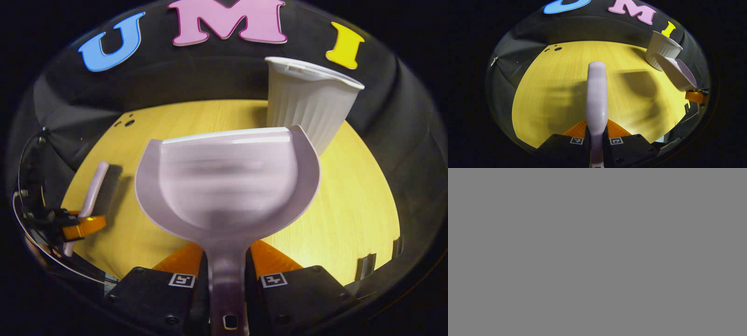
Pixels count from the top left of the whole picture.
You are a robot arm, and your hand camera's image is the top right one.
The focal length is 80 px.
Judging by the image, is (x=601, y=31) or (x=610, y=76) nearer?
(x=610, y=76)

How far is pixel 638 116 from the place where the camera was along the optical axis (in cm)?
18.7

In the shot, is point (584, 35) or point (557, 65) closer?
point (557, 65)

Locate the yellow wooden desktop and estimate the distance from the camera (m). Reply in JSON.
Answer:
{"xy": [553, 93], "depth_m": 0.217}

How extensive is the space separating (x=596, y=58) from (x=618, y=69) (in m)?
0.119

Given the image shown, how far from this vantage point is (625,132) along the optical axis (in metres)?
0.082

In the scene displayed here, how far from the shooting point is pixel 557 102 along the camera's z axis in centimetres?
20.1

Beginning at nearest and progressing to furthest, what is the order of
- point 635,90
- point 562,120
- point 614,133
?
point 614,133
point 562,120
point 635,90

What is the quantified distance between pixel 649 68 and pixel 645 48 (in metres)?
0.384

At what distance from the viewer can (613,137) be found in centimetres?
7.4

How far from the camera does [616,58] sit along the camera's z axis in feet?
1.149

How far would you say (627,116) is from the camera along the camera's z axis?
0.619ft

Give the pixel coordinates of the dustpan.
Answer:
(678, 73)

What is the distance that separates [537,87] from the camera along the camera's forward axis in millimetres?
224

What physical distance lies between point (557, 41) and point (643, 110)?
72.9 centimetres

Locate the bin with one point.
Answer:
(661, 50)

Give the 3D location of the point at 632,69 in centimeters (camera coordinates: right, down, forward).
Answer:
(16.4, -8.7, 31.3)

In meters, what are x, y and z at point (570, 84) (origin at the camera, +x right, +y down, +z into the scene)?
(-0.091, -0.006, 0.243)

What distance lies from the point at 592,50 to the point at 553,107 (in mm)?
373

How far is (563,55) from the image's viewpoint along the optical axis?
13.68 inches

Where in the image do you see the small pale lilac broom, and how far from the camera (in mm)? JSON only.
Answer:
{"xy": [597, 93], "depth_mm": 116}
